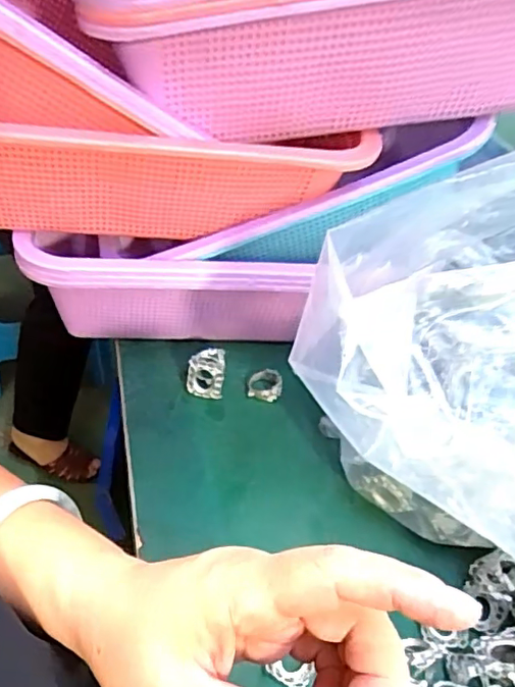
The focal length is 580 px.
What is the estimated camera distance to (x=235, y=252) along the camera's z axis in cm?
40.9

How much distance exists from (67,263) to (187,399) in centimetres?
12.5

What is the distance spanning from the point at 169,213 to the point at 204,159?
42 mm

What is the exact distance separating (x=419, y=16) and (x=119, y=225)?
0.192 metres

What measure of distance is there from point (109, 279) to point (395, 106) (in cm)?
19.7

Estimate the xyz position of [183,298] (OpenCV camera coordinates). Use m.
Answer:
(-0.053, -0.028, 0.409)

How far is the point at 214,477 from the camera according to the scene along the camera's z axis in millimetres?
388

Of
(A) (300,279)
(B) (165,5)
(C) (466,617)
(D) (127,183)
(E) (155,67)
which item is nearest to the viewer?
(C) (466,617)

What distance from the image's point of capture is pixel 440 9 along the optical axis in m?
0.349

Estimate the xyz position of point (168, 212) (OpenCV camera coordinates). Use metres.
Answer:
(-0.061, -0.080, 0.399)

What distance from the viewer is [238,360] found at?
1.547 feet

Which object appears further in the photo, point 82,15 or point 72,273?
point 72,273

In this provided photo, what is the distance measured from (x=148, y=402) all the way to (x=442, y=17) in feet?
0.874

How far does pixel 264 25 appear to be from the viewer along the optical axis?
0.330 metres

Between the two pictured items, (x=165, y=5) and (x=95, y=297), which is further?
(x=95, y=297)

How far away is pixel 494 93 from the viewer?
1.314 ft

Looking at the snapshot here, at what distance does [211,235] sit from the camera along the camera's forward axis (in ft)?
1.346

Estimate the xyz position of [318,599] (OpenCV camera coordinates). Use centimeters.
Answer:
(1.9, 8.0, 17.3)

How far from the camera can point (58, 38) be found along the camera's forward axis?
30.8 cm

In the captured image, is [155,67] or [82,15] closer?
[82,15]

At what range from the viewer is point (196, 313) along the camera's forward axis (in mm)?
434

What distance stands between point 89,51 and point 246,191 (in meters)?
0.122

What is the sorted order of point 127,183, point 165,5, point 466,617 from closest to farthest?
point 466,617 → point 165,5 → point 127,183
